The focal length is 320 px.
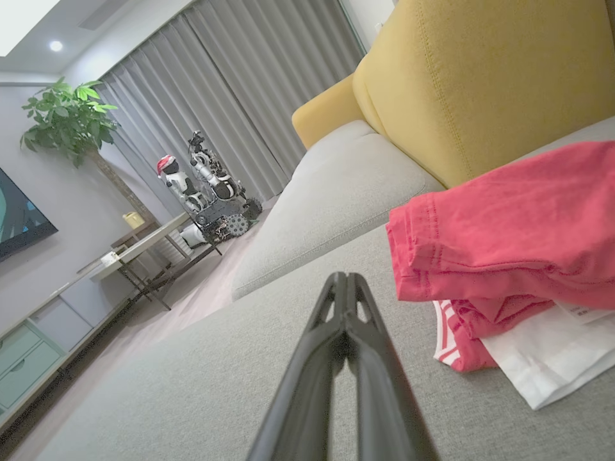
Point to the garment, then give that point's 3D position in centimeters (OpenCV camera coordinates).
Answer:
[560, 225], at (14.8, -0.4, 17.0)

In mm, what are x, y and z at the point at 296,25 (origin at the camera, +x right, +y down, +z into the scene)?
(-99, -2078, 3388)

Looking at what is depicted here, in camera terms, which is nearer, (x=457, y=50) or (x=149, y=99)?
(x=457, y=50)

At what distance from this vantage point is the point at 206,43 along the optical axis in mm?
3546

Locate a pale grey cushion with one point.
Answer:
(336, 193)

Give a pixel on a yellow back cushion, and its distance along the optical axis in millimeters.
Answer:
[484, 83], 496 millimeters

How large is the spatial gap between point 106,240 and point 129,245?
26.2cm

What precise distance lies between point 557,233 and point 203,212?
131.66 inches

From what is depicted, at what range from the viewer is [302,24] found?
11.066 feet

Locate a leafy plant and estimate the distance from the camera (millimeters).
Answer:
[66, 115], 3030 millimeters

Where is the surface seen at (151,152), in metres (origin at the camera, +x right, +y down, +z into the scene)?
(-1.829, -0.911, 4.023)

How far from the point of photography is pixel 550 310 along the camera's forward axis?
7.19 inches

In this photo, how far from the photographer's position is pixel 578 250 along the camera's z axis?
144mm

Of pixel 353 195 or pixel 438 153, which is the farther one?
pixel 353 195

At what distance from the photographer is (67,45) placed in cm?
333.4

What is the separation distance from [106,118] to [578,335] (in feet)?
12.68

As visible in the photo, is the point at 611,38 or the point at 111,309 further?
the point at 111,309

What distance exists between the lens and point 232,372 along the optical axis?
346mm

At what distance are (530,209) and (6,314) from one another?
2955 mm

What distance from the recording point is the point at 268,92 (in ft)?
11.94

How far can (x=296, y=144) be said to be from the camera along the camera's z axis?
3.79 meters
